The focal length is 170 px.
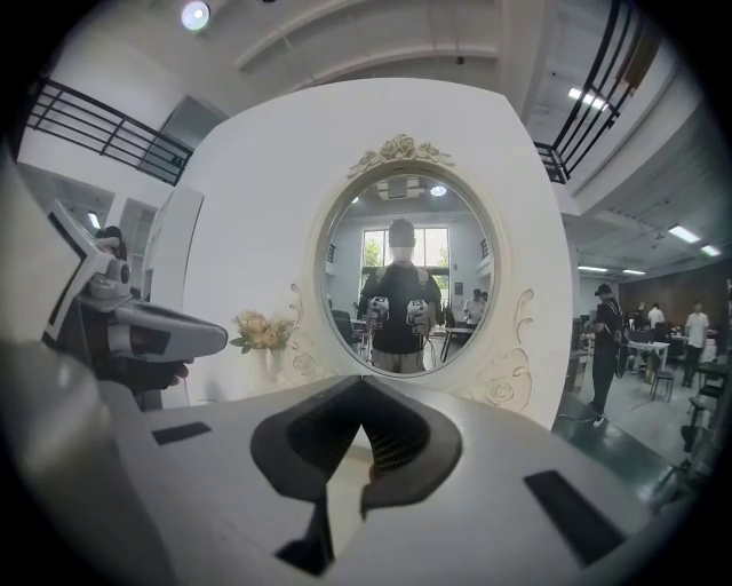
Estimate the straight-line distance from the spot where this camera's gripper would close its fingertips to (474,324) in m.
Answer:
0.360

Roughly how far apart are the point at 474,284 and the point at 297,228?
51.3 centimetres

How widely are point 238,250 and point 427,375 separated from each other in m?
0.763

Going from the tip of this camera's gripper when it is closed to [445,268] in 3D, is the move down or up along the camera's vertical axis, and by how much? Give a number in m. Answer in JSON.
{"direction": "up", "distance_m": 0.110}

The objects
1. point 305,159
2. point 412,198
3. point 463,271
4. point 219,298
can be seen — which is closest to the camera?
point 463,271

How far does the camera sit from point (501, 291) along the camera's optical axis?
31.9 centimetres

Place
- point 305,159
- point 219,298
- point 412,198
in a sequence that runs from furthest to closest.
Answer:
1. point 219,298
2. point 305,159
3. point 412,198

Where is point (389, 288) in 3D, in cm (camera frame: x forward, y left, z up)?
(43.9, -5.9, 0.7)

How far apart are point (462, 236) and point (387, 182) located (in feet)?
0.873

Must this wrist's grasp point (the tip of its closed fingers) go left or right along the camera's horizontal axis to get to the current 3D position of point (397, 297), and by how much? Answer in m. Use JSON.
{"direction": "right", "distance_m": 0.085}

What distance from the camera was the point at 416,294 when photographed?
1.360ft

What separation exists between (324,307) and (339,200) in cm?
31.4

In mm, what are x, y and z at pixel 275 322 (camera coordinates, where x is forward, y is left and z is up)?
(497, 283, -94)

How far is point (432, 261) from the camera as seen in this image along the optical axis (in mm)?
409

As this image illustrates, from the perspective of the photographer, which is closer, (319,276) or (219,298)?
(319,276)

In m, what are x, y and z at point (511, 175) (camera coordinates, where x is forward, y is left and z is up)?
(0.334, -0.396, 0.316)

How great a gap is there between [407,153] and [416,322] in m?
0.457

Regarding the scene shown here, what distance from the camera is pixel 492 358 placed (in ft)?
1.028

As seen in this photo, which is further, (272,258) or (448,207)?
(272,258)

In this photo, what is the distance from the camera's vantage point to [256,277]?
53.5cm

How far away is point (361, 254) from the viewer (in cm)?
47.2

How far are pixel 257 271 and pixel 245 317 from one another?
0.169m

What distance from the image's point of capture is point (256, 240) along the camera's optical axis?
0.548m

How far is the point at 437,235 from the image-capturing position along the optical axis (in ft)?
1.343

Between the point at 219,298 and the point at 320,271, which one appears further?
the point at 219,298

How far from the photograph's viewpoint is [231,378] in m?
0.590

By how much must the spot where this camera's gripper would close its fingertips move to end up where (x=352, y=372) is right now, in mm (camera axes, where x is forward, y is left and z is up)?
(312, 28, -153)
